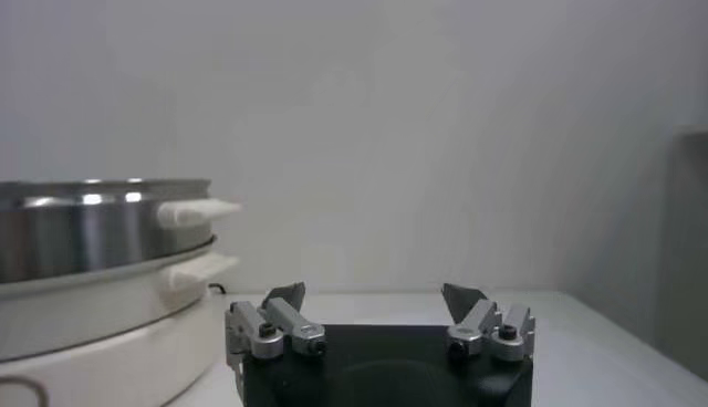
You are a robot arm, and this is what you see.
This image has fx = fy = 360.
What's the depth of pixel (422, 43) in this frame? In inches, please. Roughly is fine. 25 in
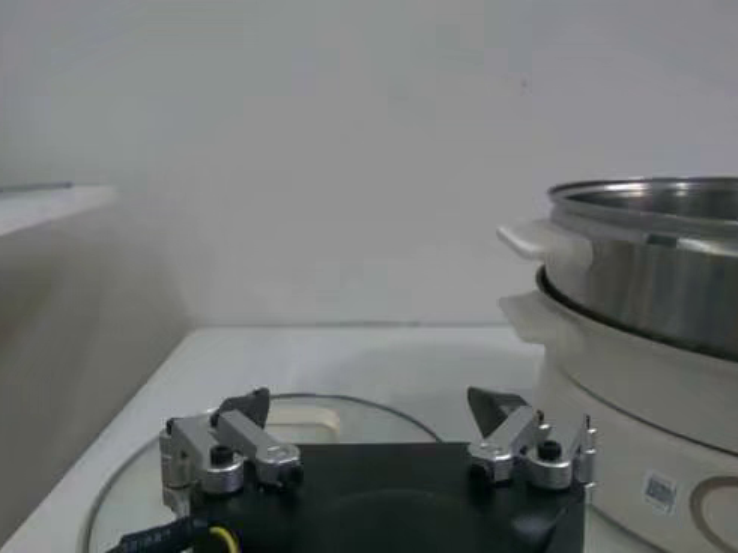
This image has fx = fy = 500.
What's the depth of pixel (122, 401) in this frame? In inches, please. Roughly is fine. 29 in
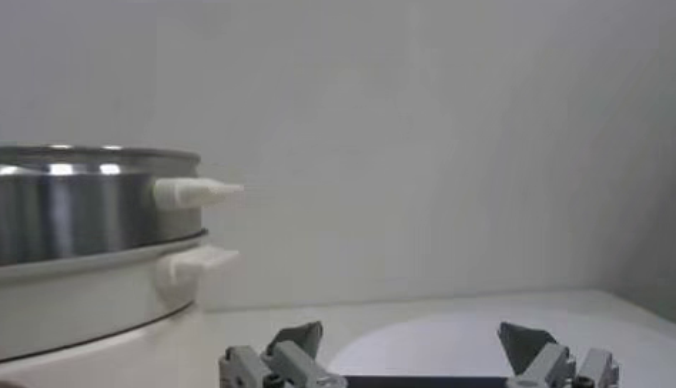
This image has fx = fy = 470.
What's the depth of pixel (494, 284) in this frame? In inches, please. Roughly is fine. 28 in
